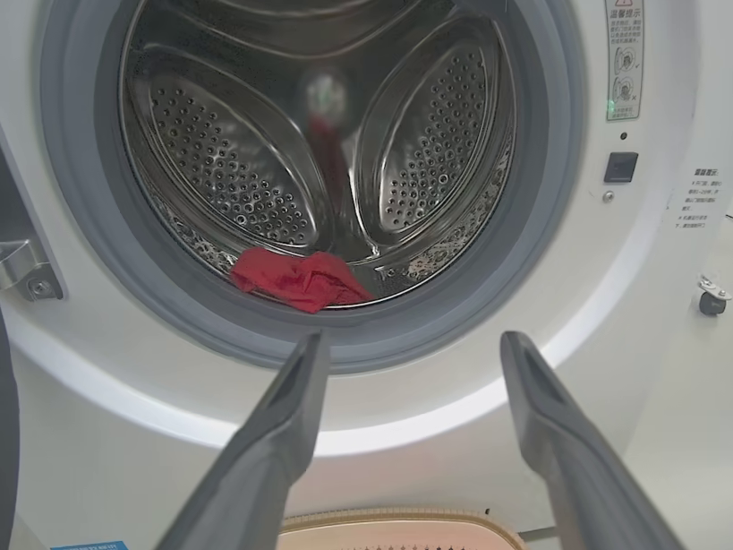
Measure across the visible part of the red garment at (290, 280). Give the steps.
True span ~ 11.0 cm
Endpoints: (230, 276), (360, 285)
Span in pixels = sqrt((360 - 230)**2 + (285 - 276)**2) = 130 px
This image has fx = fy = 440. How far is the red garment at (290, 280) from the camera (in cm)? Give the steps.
Distance = focal length * true span / span in pixels = 440 * 11.0 / 130 = 37.2 cm
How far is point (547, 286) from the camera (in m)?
0.329
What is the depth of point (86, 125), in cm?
21.9
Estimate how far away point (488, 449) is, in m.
0.386
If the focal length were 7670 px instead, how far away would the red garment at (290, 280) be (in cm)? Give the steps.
Distance = focal length * true span / span in pixels = 7670 * 11.0 / 130 = 649.0 cm
